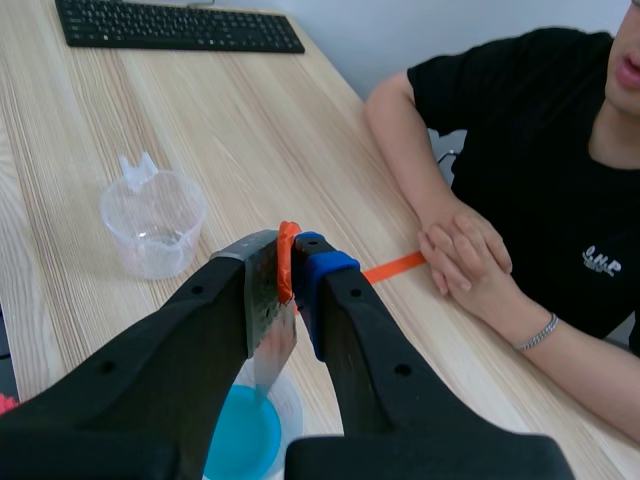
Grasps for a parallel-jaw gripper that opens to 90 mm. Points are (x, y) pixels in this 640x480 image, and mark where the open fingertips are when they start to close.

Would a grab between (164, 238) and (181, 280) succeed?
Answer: Yes

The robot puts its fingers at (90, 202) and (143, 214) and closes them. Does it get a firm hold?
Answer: Yes

